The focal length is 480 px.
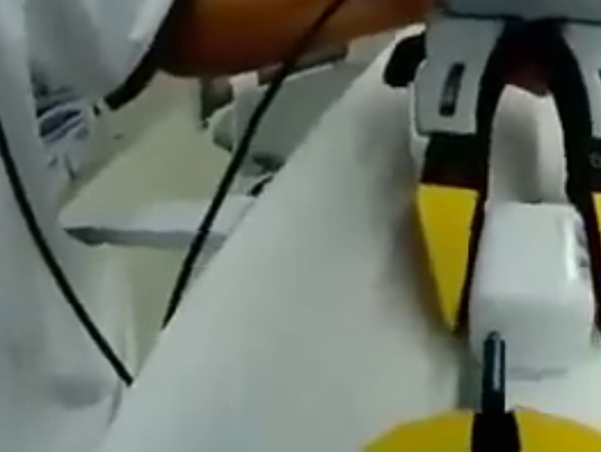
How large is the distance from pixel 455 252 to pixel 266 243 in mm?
106

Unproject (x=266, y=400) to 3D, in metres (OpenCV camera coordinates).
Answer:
(-0.015, 0.059, 0.160)

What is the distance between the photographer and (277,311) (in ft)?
0.641

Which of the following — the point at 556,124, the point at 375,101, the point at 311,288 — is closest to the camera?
the point at 311,288

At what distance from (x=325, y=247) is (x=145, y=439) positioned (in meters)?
0.117

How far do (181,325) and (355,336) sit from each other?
0.256 feet

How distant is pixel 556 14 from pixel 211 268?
19.2 cm

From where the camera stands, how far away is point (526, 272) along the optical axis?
0.434 ft

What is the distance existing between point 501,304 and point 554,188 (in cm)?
11.7

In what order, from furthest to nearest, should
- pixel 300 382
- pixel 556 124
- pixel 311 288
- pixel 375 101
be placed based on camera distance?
1. pixel 375 101
2. pixel 556 124
3. pixel 311 288
4. pixel 300 382

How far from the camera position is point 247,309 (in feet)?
0.656

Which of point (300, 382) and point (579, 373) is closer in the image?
point (579, 373)

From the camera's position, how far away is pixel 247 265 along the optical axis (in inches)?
8.85

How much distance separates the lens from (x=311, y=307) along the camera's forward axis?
7.55 inches

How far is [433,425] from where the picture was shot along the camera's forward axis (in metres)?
0.100

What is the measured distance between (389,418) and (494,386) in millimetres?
38

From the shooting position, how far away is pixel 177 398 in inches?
6.70

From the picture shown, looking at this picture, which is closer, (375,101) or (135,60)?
(135,60)

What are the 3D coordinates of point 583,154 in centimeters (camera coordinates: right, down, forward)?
(10.0, -2.6, 15.0)

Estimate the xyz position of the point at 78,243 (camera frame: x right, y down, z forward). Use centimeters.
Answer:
(-23.2, 1.9, 45.7)

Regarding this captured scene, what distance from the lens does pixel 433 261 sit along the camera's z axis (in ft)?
0.517

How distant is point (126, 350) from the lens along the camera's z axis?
352mm

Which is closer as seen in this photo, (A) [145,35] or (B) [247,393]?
(B) [247,393]
